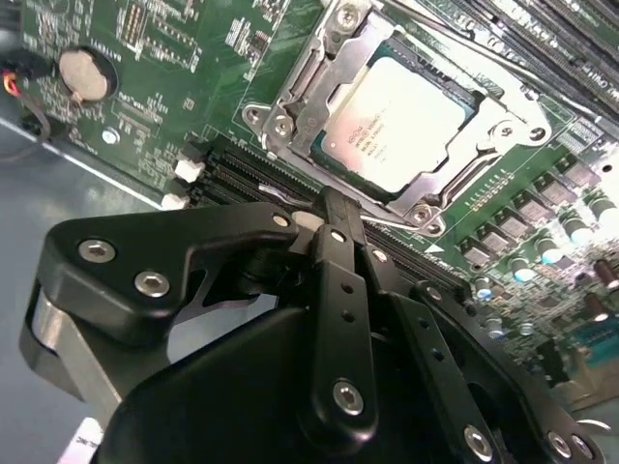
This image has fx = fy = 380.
Ranking the cpu at pixel (397, 126) and point (404, 217) by depth, the farther comes out as point (404, 217).
Comparing how far point (195, 108) and point (439, 281) are from the camera, the farther is point (439, 281).
Relative to the camera, point (379, 77) sits at a depth of 13.4 cm.
Relative to the camera, point (560, 212) sits at a depth of 16.2 cm.
Relative to the camera, point (474, 218) sits at a depth of 17.1 cm.
A straight line from the cpu at pixel (397, 126) to point (379, 77) would be 1.9 cm long.
The distance separating point (560, 212) and point (366, 316) is roughly 12.3 cm.
